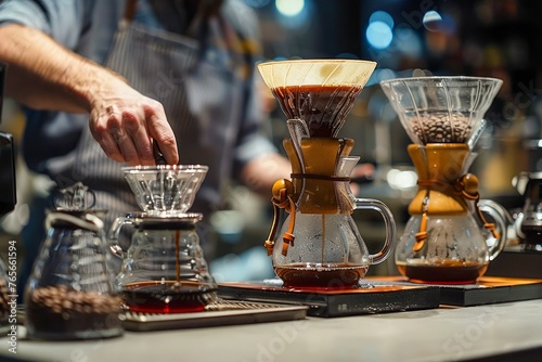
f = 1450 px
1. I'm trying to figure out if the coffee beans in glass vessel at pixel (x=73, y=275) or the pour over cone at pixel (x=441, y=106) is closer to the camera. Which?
Pretty sure it's the coffee beans in glass vessel.
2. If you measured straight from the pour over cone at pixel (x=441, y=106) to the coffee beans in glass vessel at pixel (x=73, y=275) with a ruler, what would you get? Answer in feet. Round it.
Just about 2 feet.
